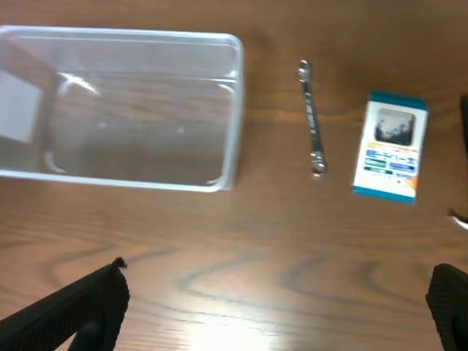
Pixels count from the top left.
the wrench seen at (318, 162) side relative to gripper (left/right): Right
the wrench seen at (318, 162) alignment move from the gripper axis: Right by 6cm, then down by 9cm
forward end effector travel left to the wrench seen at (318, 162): 33cm
